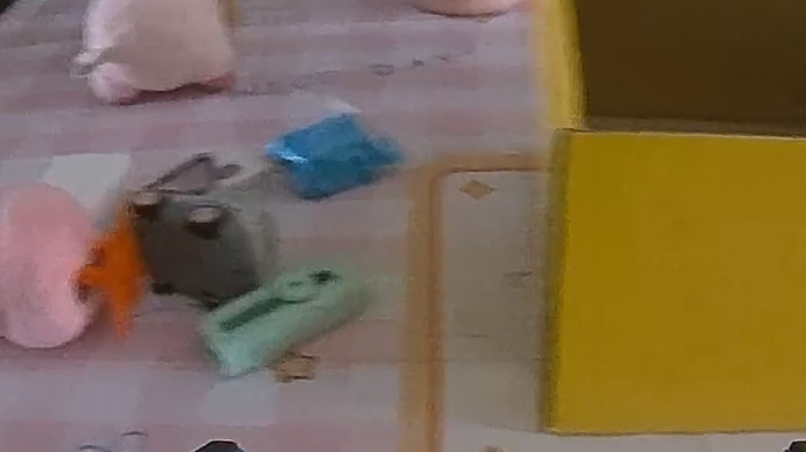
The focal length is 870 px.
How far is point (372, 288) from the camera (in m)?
0.344
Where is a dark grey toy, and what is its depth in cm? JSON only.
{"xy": [204, 236], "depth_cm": 31.0}
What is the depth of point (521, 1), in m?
0.573
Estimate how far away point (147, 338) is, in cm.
31.8
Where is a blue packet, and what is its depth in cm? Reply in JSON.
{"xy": [331, 152], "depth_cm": 38.8}
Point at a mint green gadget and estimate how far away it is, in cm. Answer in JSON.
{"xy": [280, 317], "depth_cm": 30.9}
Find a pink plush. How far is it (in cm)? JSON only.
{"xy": [14, 265], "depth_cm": 28.2}
